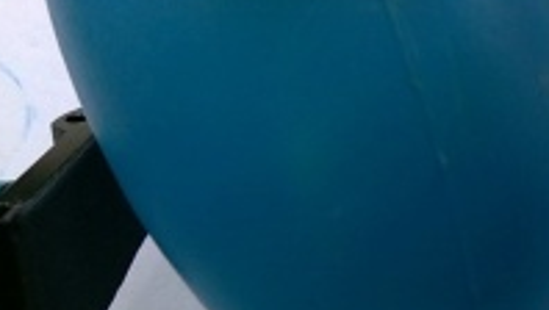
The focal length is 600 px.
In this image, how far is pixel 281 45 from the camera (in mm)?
63

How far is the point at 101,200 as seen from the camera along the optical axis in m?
0.09

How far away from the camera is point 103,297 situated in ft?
0.31

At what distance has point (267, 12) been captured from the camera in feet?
0.21

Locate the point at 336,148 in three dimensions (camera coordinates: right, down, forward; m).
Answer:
(0.008, -0.001, 0.079)

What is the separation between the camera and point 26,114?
0.24 metres

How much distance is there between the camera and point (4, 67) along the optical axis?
0.837 ft

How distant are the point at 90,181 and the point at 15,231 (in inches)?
0.69

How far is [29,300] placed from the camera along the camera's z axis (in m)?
0.08

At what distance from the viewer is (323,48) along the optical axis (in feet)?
0.21

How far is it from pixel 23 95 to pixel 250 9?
0.21 m

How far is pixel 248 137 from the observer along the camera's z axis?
0.247 feet

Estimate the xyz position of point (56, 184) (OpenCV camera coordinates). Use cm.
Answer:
(-2.8, 0.4, 8.0)

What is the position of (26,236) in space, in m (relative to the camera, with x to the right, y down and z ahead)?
(-0.029, 0.010, 0.074)
